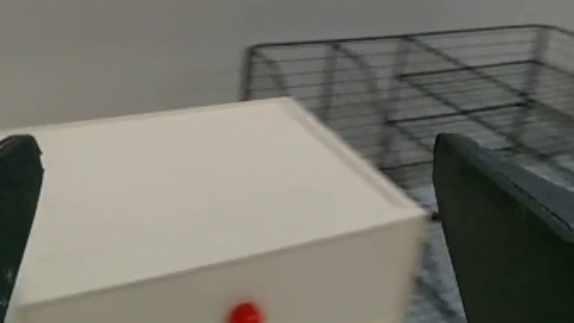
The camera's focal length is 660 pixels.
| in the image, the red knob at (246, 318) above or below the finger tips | below |
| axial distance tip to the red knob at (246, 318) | 3.8 cm |
